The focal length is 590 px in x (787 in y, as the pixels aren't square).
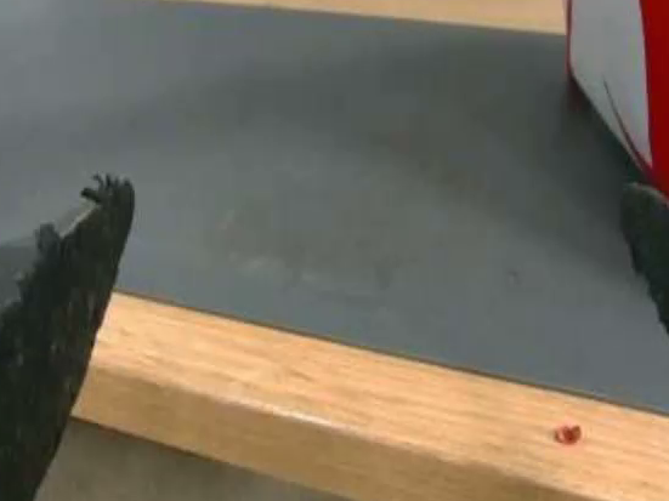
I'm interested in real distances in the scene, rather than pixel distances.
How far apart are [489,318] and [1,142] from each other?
0.296 m

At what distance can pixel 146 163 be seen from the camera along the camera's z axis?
33.4cm

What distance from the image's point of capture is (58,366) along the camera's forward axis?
9.8 cm

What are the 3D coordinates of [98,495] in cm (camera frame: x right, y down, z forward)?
(-47.3, 36.8, 121.0)

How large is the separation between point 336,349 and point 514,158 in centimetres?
17.1

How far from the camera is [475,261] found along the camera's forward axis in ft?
0.884

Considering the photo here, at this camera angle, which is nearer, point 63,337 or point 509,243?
point 63,337

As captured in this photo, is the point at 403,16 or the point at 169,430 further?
the point at 403,16

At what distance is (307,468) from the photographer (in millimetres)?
216

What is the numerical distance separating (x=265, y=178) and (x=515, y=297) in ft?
0.468

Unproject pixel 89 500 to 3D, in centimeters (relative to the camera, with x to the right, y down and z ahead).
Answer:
(-48.9, 37.2, 120.1)

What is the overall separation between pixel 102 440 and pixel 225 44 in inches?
38.95

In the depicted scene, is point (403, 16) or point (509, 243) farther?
point (403, 16)

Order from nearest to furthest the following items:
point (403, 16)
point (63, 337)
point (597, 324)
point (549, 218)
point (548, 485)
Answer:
point (63, 337) < point (548, 485) < point (597, 324) < point (549, 218) < point (403, 16)

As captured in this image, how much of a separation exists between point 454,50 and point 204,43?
215 mm

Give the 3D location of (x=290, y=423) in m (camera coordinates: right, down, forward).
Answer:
(-0.015, 0.045, 0.211)

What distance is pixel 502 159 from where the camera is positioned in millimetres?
346

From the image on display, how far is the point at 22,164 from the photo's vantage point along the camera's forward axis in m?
0.333

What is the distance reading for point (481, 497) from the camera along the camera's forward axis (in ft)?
0.661

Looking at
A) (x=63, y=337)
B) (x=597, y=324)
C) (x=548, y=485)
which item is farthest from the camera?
(x=597, y=324)

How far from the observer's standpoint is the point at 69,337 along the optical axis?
0.101m

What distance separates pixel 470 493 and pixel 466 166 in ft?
0.555

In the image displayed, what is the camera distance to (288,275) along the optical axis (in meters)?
0.260
